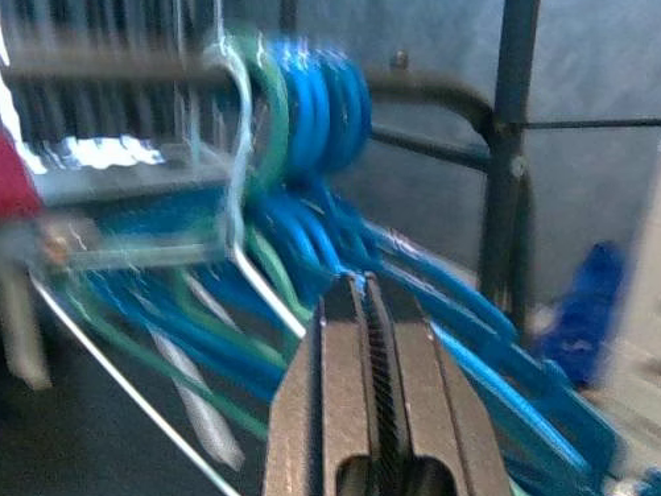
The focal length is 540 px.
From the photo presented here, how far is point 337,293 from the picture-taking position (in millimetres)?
93

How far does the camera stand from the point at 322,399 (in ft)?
0.244

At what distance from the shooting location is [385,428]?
7.7 centimetres

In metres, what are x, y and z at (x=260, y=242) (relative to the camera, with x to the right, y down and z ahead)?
(-0.026, -0.002, 0.195)

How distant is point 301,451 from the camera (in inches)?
2.72

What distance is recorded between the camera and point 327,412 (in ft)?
0.236

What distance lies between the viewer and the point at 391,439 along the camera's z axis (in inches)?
2.96

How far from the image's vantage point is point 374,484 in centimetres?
7.4

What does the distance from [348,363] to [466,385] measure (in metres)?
0.017

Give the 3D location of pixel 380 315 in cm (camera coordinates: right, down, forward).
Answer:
(0.8, 1.1, 9.0)

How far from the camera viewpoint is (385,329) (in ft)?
0.286

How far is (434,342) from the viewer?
85mm

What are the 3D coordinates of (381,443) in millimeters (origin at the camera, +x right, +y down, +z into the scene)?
(7, 27, 76)
